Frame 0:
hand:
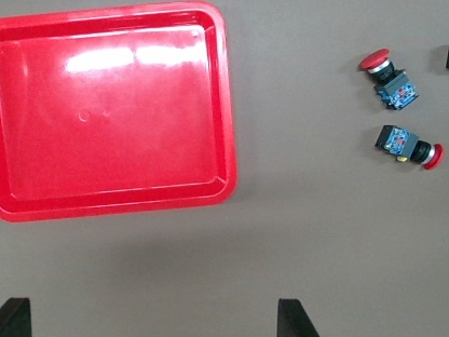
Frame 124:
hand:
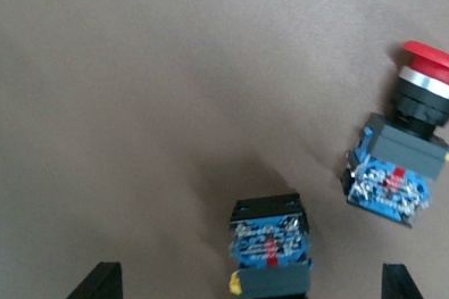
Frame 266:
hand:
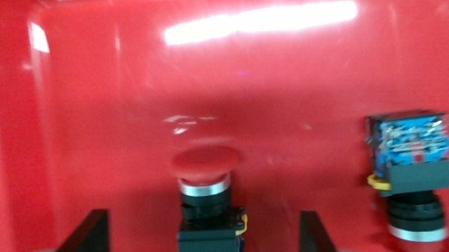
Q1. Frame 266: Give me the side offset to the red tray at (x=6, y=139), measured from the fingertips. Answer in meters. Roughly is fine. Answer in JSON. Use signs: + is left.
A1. {"left_m": 0.12}

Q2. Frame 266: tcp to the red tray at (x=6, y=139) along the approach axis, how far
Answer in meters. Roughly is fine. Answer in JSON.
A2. {"result_m": 0.04}

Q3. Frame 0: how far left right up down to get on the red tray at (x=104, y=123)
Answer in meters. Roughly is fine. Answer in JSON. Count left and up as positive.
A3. {"left_m": 0.10, "up_m": 0.06}

